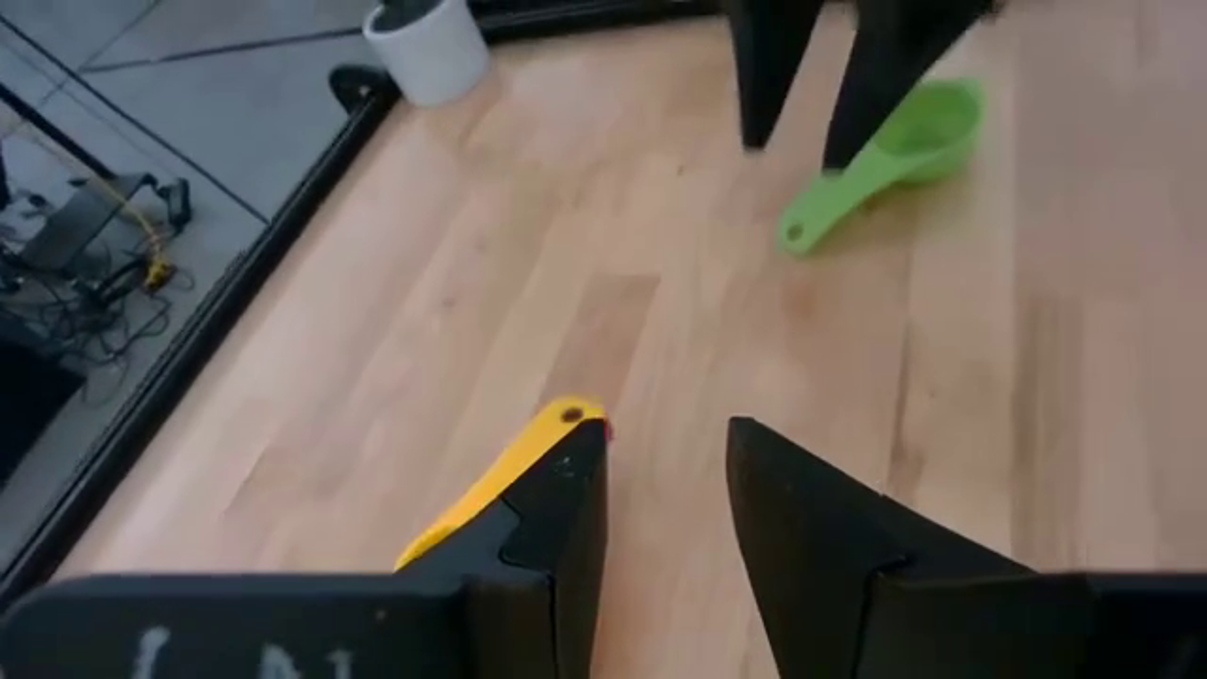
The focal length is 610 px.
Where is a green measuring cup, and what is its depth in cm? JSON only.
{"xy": [919, 148], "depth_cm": 35.5}
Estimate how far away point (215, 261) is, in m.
2.28
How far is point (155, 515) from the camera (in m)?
0.41
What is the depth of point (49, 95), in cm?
278.3
